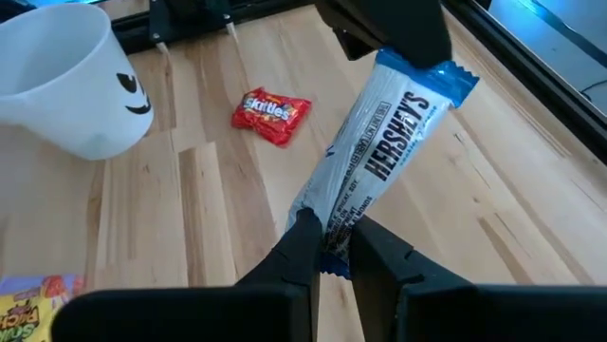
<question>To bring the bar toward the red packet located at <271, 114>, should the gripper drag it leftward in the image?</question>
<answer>yes</answer>
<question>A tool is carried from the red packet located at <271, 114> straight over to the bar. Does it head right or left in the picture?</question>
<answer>right</answer>
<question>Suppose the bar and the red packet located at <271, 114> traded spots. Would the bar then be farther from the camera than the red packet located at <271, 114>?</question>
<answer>yes</answer>
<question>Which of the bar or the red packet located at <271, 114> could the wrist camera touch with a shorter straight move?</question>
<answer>the bar</answer>
